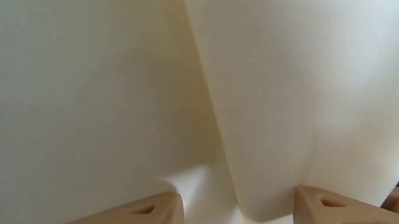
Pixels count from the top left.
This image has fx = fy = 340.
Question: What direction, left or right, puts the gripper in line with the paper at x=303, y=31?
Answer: right

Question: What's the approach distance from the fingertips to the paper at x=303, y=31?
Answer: 23 millimeters

